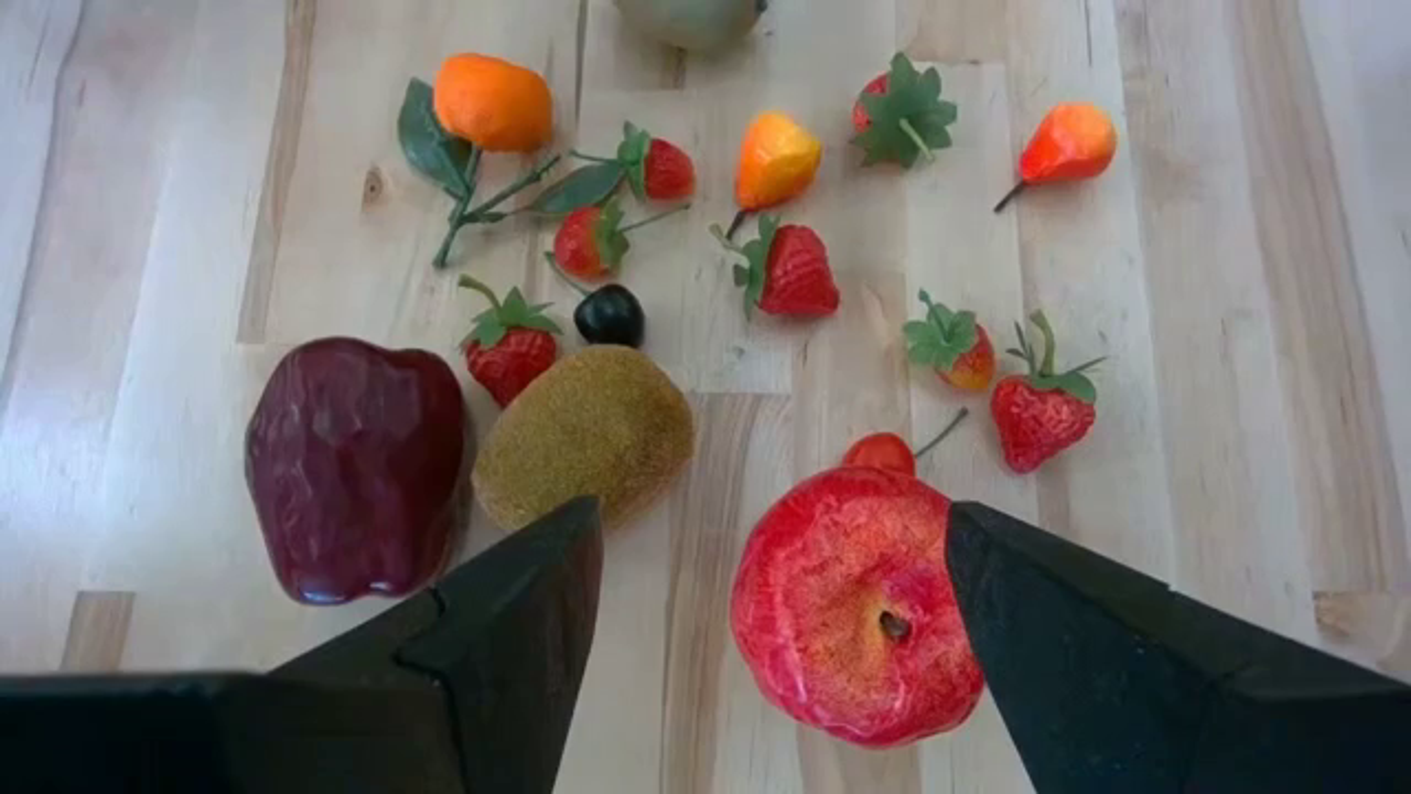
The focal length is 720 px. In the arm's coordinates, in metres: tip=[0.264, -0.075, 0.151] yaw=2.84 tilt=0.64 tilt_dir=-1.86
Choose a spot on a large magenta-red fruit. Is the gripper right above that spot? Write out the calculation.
Large magenta-red fruit: at (856, 607)
Where the gripper would land: (752, 569)
Error right in the picture ~ 0.026 m
Error up in the picture ~ -0.010 m
Picture right, in the arm's axes = (cos(yaw), sin(yaw)) = (cos(2.84), sin(2.84)) = (-0.955, 0.297)
Picture up, in the arm's axes = (-sin(yaw), cos(yaw)) = (-0.297, -0.955)
Move = error right * picture right + error up * picture up = 0.026 * (-0.955, 0.297) + (-0.010) * (-0.297, -0.955) = (-0.022, 0.017) m
Goal = tip + move = (0.264, -0.075) + (-0.022, 0.017) = (0.242, -0.058) m
Length of the move = sqrt((-0.022)**2 + 0.017**2) = 0.028 m
Lined up (within 0.02 m)? 0.028 >= 0.02, so no
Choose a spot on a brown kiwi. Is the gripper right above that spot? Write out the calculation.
Brown kiwi: at (587, 433)
Where the gripper would land: (752, 569)
Error right in the picture ~ -0.048 m
Error up in the picture ~ 0.041 m
Picture right, in the arm's axes = (cos(yaw), sin(yaw)) = (cos(2.84), sin(2.84)) = (-0.955, 0.297)
Picture up, in the arm's axes = (-sin(yaw), cos(yaw)) = (-0.297, -0.955)
Move = error right * picture right + error up * picture up = -0.048 * (-0.955, 0.297) + 0.041 * (-0.297, -0.955) = (0.034, -0.053) m
Goal = tip + move = (0.264, -0.075) + (0.034, -0.053) = (0.298, -0.128) m
Length of the move = sqrt(0.034**2 + (-0.053)**2) = 0.063 m
Lined up (within 0.02 m)? 0.063 >= 0.02, so no
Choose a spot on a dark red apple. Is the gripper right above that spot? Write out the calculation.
Dark red apple: at (353, 462)
Where the gripper would land: (752, 569)
Error right in the picture ~ -0.116 m
Error up in the picture ~ 0.031 m
Picture right, in the arm's axes = (cos(yaw), sin(yaw)) = (cos(2.84), sin(2.84)) = (-0.955, 0.297)
Picture up, in the arm's axes = (-sin(yaw), cos(yaw)) = (-0.297, -0.955)
Move = error right * picture right + error up * picture up = -0.116 * (-0.955, 0.297) + 0.031 * (-0.297, -0.955) = (0.102, -0.064) m
Goal = tip + move = (0.264, -0.075) + (0.102, -0.064) = (0.366, -0.139) m
Length of the move = sqrt(0.102**2 + (-0.064)**2) = 0.120 m
Lined up (within 0.02 m)? 0.120 >= 0.02, so no
